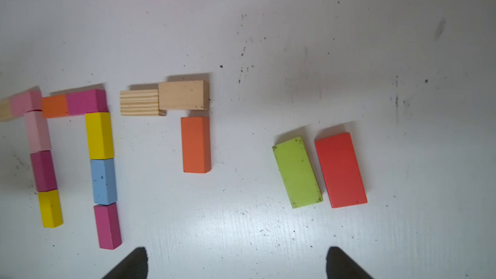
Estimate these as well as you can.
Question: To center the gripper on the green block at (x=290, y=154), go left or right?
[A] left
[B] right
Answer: [B] right

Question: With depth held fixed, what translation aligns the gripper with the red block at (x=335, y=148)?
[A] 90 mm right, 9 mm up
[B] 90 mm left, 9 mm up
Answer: [A] 90 mm right, 9 mm up

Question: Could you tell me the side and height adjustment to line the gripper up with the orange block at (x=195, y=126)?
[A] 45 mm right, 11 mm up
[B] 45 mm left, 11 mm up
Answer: [B] 45 mm left, 11 mm up

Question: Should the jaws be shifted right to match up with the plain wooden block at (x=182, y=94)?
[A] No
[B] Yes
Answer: [A] No

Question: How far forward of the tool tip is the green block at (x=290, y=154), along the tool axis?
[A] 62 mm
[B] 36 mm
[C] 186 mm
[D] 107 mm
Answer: [D] 107 mm

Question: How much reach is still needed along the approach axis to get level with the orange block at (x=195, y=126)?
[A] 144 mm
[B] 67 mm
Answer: [A] 144 mm

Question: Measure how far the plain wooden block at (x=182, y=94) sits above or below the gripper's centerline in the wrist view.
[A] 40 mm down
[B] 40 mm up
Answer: [B] 40 mm up

